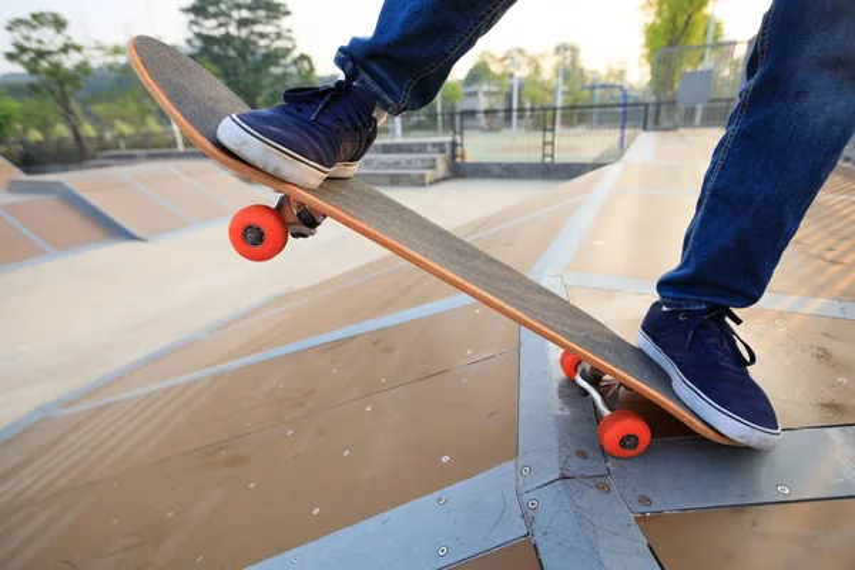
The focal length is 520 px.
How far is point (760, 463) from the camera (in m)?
0.533
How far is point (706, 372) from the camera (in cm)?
55.3
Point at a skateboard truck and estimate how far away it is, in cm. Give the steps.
Location: (612, 422)
Opposite edges: (566, 351), (639, 453)
Apparent size = √((639 - 566)² + (453 - 351)²) = 125 px
Actual size ≈ 13.2 cm
Depth = focal length · actual size / apparent size = 520 · 13.2 / 125 = 54.9 cm
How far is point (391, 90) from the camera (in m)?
0.611
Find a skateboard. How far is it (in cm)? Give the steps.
Location: (419, 250)
Opposite edges: (128, 53), (736, 442)
Apparent size = √((736 - 128)² + (442 - 53)²) = 722 px
Actual size ≈ 84.5 cm
Depth = focal length · actual size / apparent size = 520 · 84.5 / 722 = 60.9 cm
